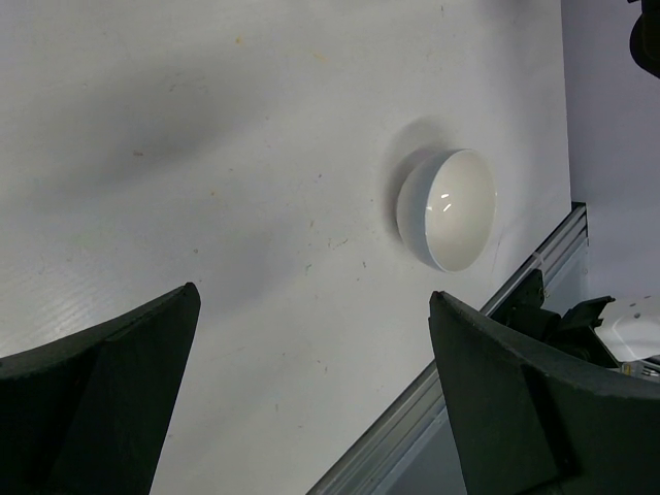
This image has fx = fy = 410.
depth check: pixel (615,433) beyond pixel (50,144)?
no
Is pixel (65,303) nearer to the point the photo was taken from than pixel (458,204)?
yes
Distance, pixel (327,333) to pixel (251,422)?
10.3 cm
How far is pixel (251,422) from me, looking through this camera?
34.7 cm
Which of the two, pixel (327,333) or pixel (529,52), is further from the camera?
pixel (529,52)
